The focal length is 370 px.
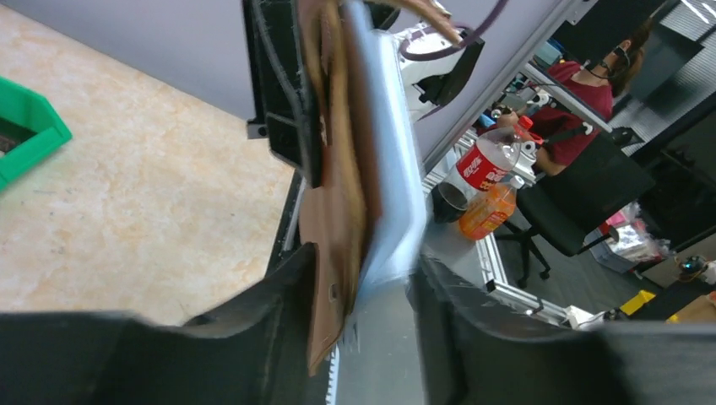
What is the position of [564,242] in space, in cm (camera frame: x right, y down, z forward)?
(126.2, 25.2, 228.2)

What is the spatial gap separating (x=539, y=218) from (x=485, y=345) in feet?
8.291

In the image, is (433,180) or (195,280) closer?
(195,280)

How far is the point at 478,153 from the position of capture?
2.740 ft

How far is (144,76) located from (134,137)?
201 millimetres

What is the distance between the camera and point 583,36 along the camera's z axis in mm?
840

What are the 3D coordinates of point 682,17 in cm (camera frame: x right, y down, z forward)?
(359.9, -209.3, 408.3)

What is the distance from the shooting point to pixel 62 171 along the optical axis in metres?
0.539

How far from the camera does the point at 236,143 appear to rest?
0.776m

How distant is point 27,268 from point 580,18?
110.2 centimetres

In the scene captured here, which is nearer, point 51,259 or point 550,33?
point 51,259

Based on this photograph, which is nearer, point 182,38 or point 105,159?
point 105,159

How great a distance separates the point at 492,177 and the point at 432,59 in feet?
1.538

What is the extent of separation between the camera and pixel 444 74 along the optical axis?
1.653 feet

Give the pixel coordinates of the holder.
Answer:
[338, 177]

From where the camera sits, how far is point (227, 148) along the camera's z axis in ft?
2.473

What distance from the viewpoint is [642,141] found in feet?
13.579

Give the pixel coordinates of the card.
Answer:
[389,186]

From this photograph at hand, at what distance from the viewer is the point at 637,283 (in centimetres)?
374.5
